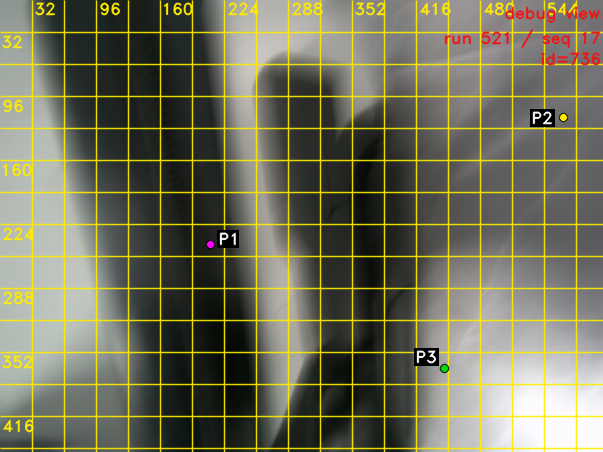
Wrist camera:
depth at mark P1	77 millimetres
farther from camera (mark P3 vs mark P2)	Mark P3
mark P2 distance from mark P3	121 millimetres
